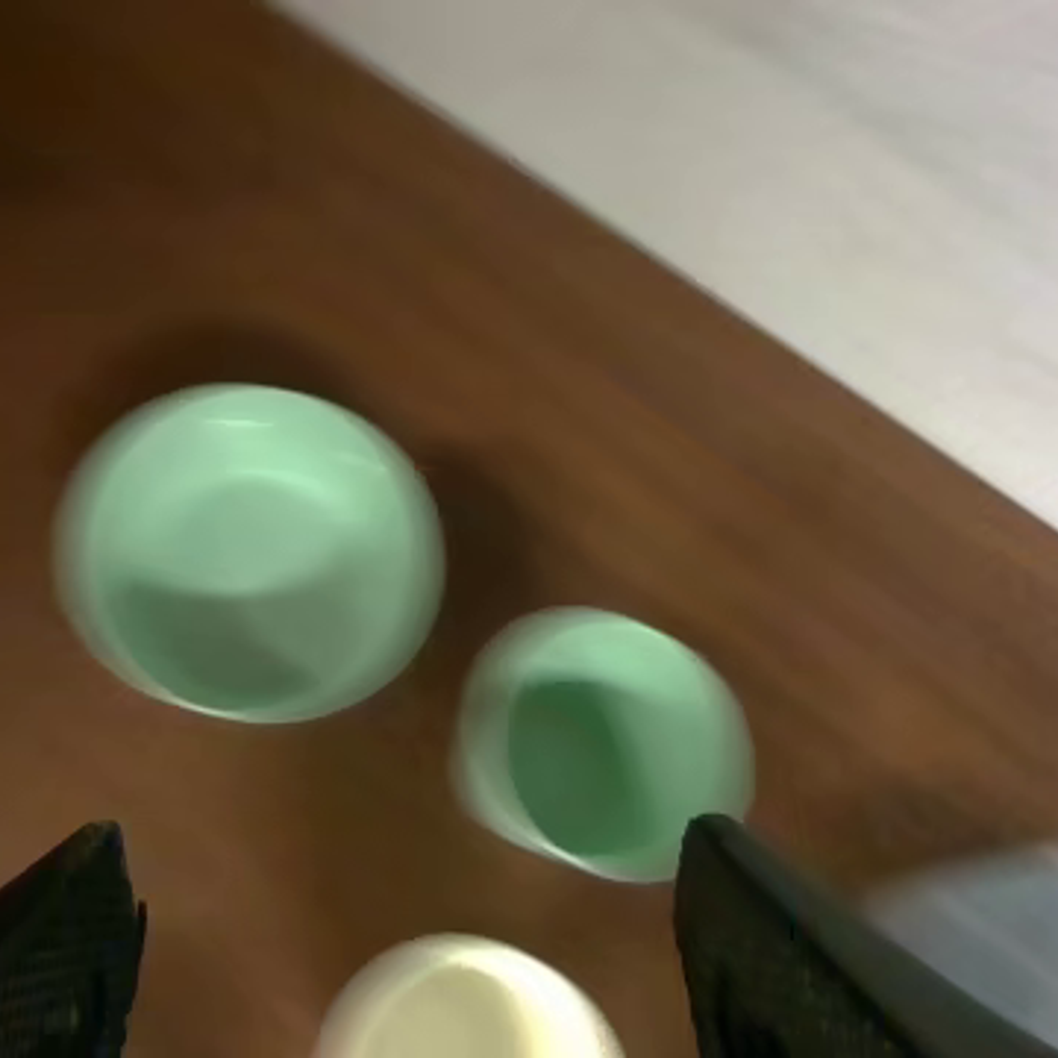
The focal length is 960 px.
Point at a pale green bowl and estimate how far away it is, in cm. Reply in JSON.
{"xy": [248, 533], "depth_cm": 37.0}
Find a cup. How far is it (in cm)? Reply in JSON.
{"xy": [606, 750], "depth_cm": 34.0}
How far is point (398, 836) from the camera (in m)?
0.344
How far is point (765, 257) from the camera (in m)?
0.428
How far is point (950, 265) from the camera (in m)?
0.377
